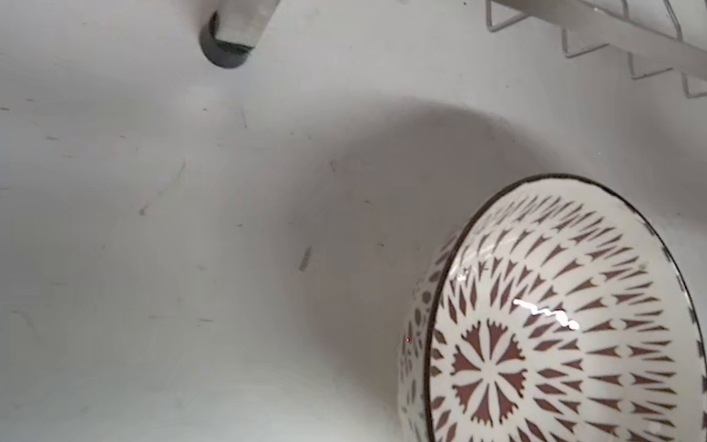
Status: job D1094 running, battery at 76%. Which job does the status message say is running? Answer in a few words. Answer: Job D1094
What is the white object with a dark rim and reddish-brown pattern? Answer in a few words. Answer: A patterned bowl
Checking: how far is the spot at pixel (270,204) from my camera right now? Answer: 8.0in
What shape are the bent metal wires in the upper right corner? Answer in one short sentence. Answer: They are bent into narrow U shapes.
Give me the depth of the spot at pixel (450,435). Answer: 8.0in
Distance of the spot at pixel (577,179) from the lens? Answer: 7.4in
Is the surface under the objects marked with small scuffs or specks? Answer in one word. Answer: Yes
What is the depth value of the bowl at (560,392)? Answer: 8.8in
